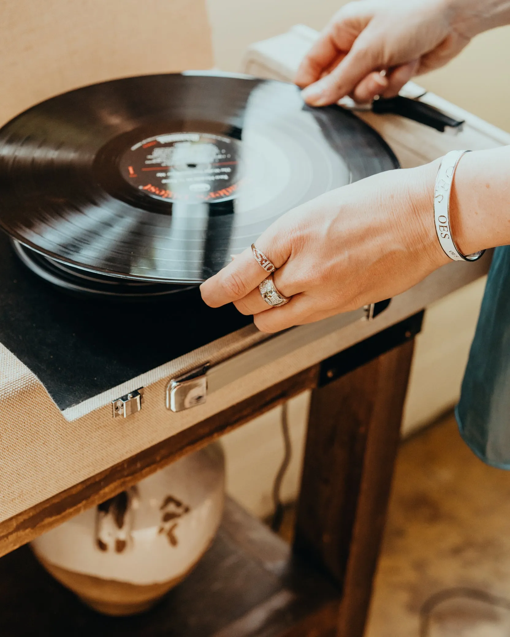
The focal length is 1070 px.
The estimated depth of the spot at (198, 153) from the camera is 885 mm.
The camera's distance to the silver latch at (187, 390) comes out to 759 mm.
By my estimate, the record label at (184, 167) is 867 mm from the camera.
Looking through the camera, the white enamel bracelet at (445, 206) is about 759 mm away.
The difference in camera distance, the spot at (323, 416) minus the spot at (85, 139), is 243 mm.
By my estimate, the spot at (39, 65) is 987 mm from the camera.
